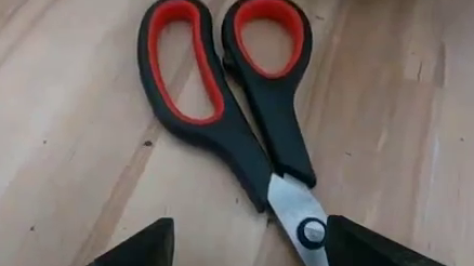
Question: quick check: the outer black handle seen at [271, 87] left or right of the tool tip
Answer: Right

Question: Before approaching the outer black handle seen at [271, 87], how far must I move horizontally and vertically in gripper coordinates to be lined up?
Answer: 1.1 cm right; 3.8 cm up

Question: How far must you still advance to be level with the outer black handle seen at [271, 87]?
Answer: 4.6 cm

